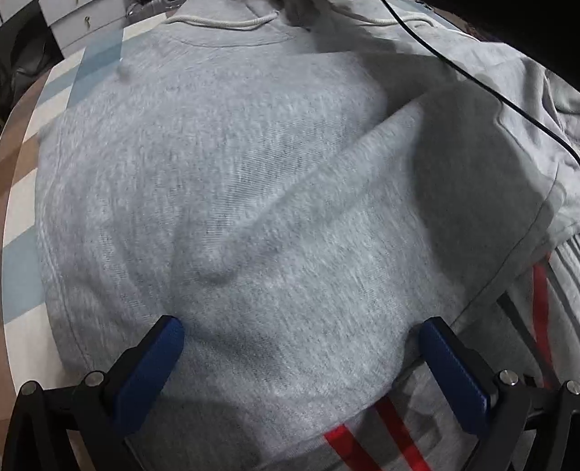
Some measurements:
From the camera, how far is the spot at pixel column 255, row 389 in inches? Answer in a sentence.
The camera sees the spot at pixel column 255, row 389 at a depth of 3.9 inches.
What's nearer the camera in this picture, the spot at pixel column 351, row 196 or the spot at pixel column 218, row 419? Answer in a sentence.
Between the spot at pixel column 351, row 196 and the spot at pixel column 218, row 419, the lens is nearest to the spot at pixel column 218, row 419.
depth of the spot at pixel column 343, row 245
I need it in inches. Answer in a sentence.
The spot at pixel column 343, row 245 lies at roughly 4.6 inches from the camera.
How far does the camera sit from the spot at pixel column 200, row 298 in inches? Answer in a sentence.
The camera sees the spot at pixel column 200, row 298 at a depth of 4.3 inches.
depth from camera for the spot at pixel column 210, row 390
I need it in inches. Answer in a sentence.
The camera depth at the spot at pixel column 210, row 390 is 3.9 inches.
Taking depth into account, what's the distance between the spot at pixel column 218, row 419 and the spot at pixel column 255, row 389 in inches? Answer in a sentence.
A straight line from the spot at pixel column 218, row 419 to the spot at pixel column 255, row 389 would be 0.8 inches long.
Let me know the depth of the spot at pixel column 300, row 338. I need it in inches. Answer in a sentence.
The spot at pixel column 300, row 338 sits 4.1 inches from the camera.
